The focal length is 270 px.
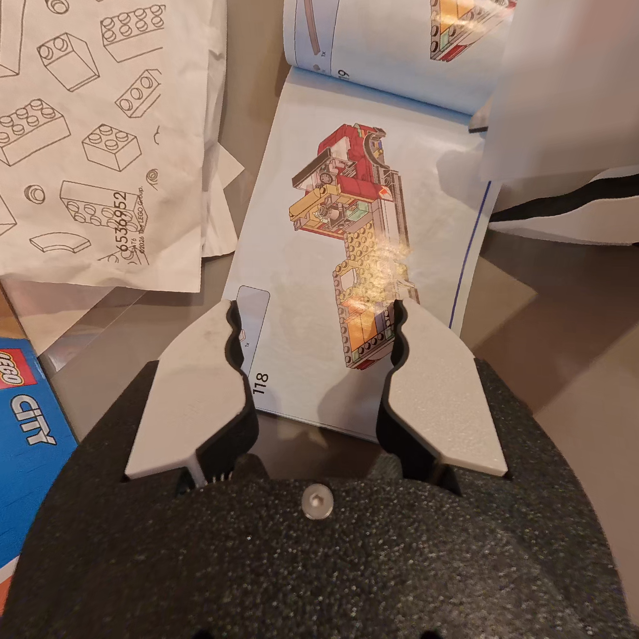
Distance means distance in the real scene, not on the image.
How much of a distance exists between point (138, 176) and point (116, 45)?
51 millimetres

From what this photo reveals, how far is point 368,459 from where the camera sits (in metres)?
0.142

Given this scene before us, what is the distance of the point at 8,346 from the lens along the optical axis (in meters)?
0.129

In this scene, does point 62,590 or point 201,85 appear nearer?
point 62,590

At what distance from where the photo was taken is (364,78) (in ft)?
0.465

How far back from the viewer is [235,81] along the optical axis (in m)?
0.157

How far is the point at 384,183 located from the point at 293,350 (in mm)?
106

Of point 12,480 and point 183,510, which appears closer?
point 183,510

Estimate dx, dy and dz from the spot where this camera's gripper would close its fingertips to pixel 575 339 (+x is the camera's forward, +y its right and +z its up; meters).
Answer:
(0.006, 0.144, -0.021)

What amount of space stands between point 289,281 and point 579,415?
0.175 metres

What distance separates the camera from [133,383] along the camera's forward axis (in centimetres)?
7.9

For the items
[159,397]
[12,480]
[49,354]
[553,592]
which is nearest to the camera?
[553,592]

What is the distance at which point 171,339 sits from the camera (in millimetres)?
144

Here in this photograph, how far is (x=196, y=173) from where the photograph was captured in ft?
0.393

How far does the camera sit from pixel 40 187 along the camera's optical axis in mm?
107

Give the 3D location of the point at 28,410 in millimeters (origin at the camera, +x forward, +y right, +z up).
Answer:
(122, -132, -41)

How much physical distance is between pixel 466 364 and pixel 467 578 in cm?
5.7

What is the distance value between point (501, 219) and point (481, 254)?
0.021 metres

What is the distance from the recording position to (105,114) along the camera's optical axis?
109 millimetres

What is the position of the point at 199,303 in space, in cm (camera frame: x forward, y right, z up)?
(14.6, -6.5, 0.9)

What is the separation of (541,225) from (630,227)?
1.11 inches

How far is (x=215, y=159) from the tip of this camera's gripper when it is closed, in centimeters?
10.1

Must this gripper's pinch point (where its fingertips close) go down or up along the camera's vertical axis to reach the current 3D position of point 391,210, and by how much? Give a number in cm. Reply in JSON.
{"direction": "up", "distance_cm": 5.1}

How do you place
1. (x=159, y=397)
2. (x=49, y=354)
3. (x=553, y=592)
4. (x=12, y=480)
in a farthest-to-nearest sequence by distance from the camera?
1. (x=49, y=354)
2. (x=12, y=480)
3. (x=159, y=397)
4. (x=553, y=592)

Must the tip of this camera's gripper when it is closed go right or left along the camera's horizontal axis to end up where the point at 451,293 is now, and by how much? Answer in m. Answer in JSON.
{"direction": "right", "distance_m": 0.074}

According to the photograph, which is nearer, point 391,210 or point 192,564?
point 192,564

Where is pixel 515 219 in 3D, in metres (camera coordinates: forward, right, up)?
(0.130, 0.095, 0.049)
